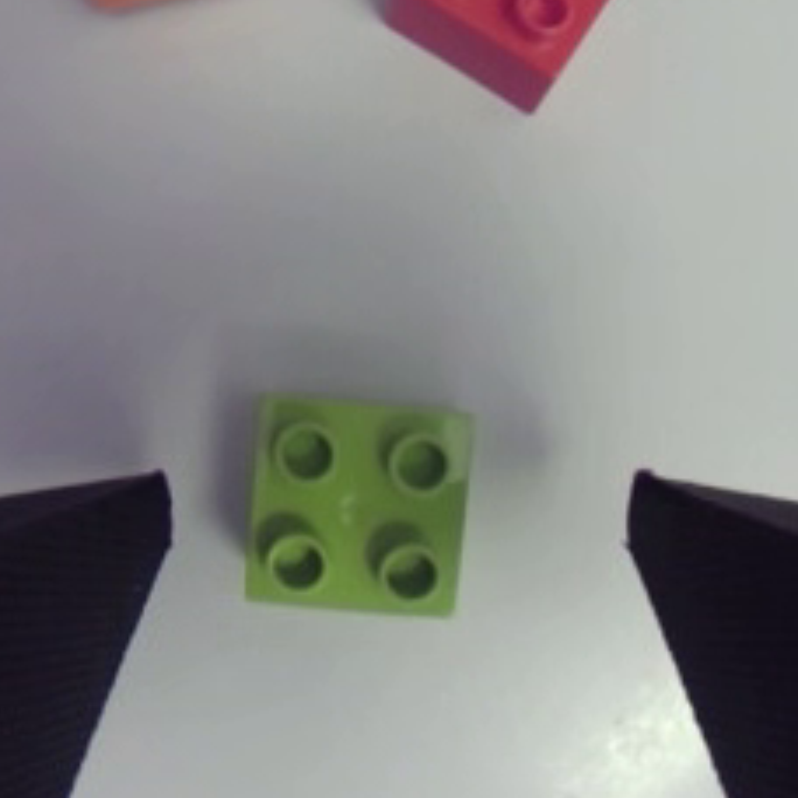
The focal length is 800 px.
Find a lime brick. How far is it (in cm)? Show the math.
Pixel: (362, 502)
Opposite edges: (251, 497), (464, 514)
Span in pixels = √((464 − 251)² + (514 − 497)²) = 214 px
True span ≈ 3.1 cm
Depth = focal length × true span / span in pixels = 800 × 3.1 / 214 = 11.6 cm
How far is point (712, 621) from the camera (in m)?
0.082
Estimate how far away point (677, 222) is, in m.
0.140
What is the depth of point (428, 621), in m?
0.129
